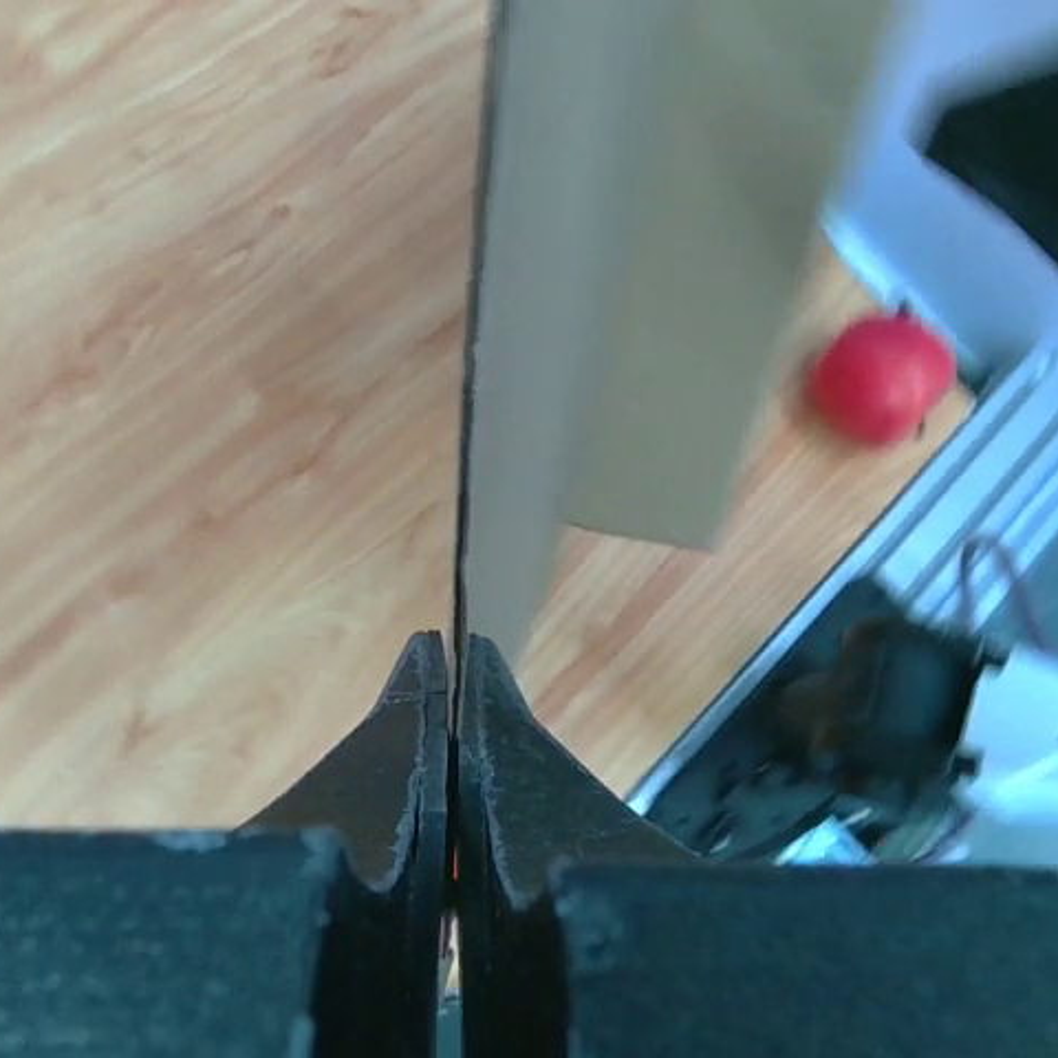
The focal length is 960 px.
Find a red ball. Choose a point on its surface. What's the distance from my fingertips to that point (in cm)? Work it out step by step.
Where the fingertips would meet: at (453, 650), depth ≈ 14.9 cm
Red ball: at (882, 373), depth ≈ 53.5 cm
Forward = object depth - fingertip depth = 53.5 - 14.9 = 38.6 cm
Right of the fingertips ≈ 23.8 cm
Down from the fingertips ≈ -11.0 cm
Distance = √(forward² + right² + down²) = √(38.6² + 23.8² + (-11.0)²) = 46.7 cm
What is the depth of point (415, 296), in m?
0.547
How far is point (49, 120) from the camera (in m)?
0.521
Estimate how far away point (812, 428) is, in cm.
58.5
